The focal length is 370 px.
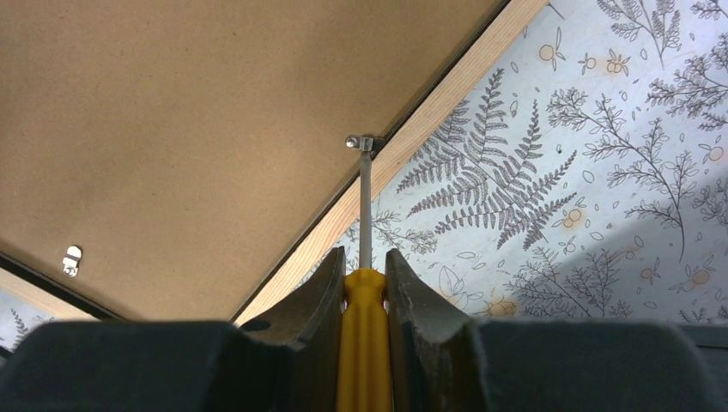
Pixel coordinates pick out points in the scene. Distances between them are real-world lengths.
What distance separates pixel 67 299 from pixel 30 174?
0.079 m

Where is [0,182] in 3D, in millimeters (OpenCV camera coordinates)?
(-207, -16, 208)

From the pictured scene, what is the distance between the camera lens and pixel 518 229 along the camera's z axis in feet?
0.809

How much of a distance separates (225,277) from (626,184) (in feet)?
0.872

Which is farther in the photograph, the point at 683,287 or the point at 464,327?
the point at 683,287

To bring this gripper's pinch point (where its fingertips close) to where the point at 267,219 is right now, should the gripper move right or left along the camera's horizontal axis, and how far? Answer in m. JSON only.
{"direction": "left", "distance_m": 0.059}

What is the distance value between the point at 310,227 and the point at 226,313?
86mm

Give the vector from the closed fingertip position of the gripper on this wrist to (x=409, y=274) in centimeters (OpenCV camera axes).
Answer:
(1.3, 0.1, -4.0)

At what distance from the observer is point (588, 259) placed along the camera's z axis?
10.15 inches

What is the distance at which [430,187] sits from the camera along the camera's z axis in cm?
23.3

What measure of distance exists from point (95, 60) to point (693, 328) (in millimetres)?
329

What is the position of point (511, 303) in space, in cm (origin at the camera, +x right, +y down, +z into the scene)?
(10.4, 6.7, 26.8)

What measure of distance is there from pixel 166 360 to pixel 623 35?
26.2 cm

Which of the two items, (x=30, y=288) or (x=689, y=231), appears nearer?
(x=30, y=288)

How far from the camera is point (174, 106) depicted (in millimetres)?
197

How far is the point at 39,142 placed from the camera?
20.1 cm

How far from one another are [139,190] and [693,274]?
376 millimetres

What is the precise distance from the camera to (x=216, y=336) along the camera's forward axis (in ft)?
0.106

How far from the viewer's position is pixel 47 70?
0.616 ft

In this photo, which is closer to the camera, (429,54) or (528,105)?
(429,54)

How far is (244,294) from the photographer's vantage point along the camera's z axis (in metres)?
0.242

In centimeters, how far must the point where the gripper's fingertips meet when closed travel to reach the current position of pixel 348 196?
7.1

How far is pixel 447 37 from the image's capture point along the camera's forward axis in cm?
19.2

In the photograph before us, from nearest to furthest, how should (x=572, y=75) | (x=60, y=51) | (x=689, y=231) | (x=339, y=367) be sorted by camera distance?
(x=339, y=367), (x=60, y=51), (x=572, y=75), (x=689, y=231)

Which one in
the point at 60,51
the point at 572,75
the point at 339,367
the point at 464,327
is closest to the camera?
the point at 464,327

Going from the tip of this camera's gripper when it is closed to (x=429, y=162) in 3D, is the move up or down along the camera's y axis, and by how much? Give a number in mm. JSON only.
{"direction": "up", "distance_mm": 47}

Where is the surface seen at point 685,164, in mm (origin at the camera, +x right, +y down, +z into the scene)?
(204, -29, 235)
